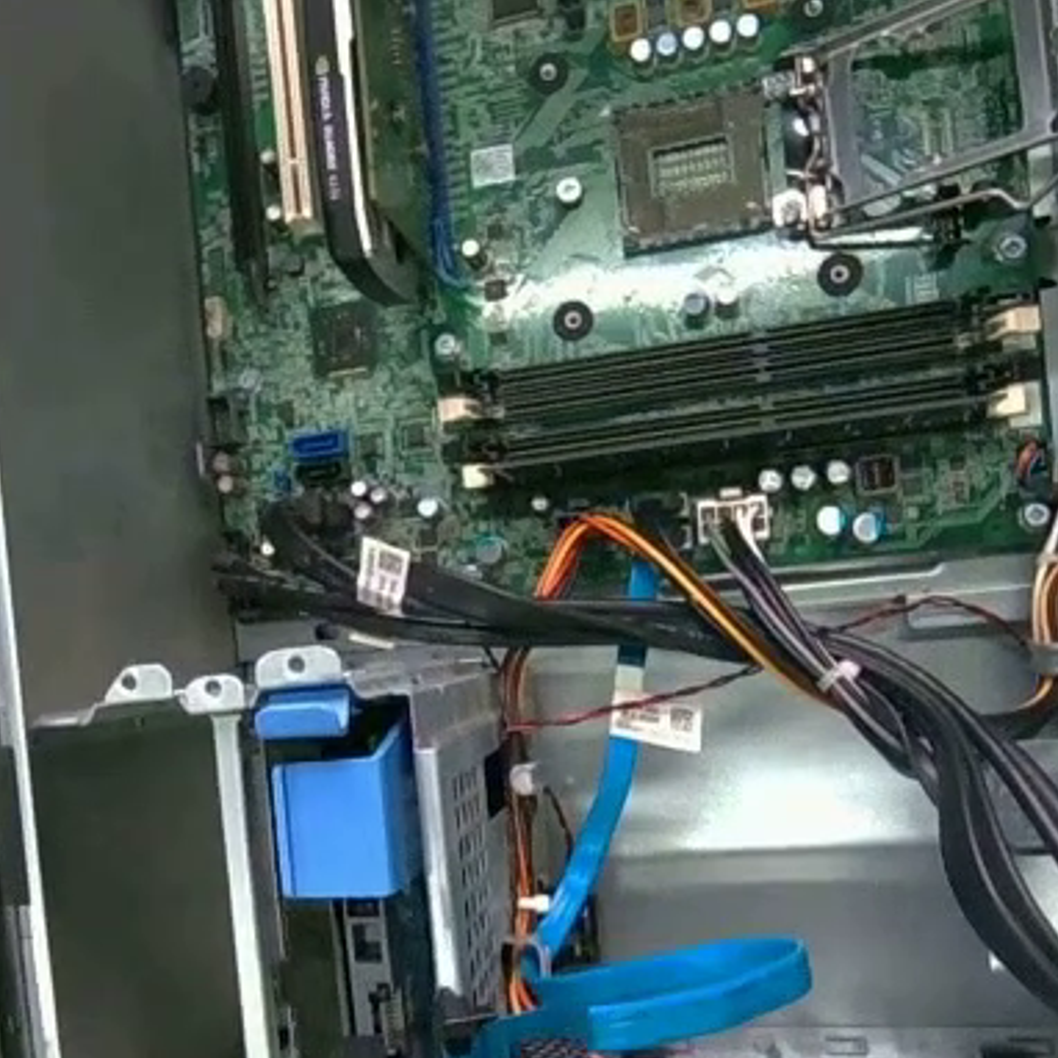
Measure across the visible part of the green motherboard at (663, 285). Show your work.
Real span ≈ 24.7 cm
Opposite edges: (203, 285), (1039, 285)
Span in the image = 1039 − 203 = 836 px
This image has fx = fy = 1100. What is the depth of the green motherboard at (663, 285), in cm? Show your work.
Depth = focal length × real span ÷ span in the image = 1100 × 24.7 ÷ 836 = 32.5 cm
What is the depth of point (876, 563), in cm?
31.2
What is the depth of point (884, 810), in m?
0.33
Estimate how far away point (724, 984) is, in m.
0.18
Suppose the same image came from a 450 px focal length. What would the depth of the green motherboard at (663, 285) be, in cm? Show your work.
Depth = focal length × real span ÷ span in the image = 450 × 24.7 ÷ 836 = 13.3 cm
